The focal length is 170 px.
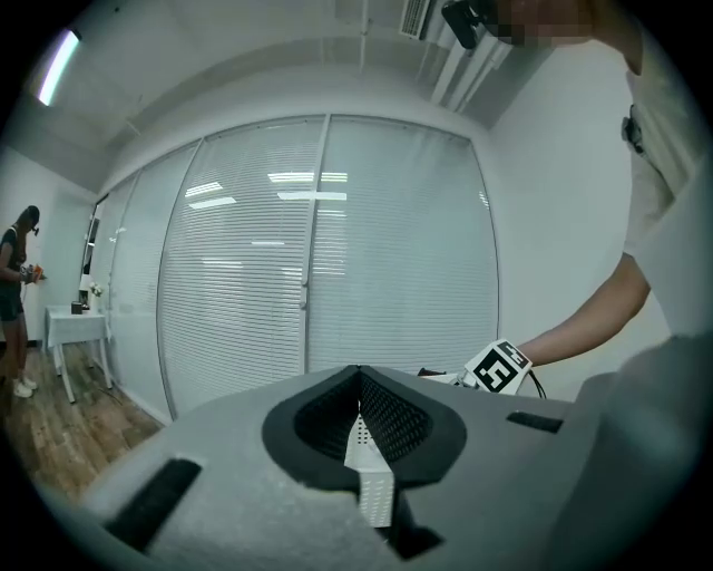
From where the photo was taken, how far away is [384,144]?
86.6cm

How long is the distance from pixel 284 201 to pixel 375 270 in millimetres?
606

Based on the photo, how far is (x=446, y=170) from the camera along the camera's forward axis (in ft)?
2.85

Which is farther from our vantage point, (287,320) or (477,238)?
(477,238)

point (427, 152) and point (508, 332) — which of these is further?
point (427, 152)

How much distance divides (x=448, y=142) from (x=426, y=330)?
50.32 inches

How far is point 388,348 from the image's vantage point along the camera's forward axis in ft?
2.57

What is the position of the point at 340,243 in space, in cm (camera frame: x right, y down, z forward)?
(-8.7, -19.9, 80.9)

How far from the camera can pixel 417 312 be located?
79.7 cm

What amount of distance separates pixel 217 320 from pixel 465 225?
1.46 m

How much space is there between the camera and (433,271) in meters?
0.81

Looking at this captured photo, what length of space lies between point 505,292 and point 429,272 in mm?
517

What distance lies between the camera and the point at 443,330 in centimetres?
79.4

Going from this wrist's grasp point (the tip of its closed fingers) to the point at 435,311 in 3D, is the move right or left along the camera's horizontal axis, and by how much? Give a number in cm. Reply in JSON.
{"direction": "right", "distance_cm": 38.1}

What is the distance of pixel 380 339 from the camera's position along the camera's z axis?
2.573 ft

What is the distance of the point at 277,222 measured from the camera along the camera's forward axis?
31.02 inches

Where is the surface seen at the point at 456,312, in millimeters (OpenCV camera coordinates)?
(514, 151, 803)

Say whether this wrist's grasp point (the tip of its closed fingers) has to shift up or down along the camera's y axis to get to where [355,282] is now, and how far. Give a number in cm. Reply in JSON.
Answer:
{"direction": "up", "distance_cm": 6.0}

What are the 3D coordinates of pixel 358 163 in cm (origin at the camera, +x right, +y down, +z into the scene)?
(0.0, -69.7, 84.8)

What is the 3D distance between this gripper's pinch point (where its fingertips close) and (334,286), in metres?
0.70

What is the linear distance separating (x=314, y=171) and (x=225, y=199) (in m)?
0.56

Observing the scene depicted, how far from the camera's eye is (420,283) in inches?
31.81

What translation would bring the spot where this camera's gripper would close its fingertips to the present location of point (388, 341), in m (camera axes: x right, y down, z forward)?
(0.138, 0.227, 0.674)

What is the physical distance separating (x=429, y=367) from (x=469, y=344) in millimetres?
263
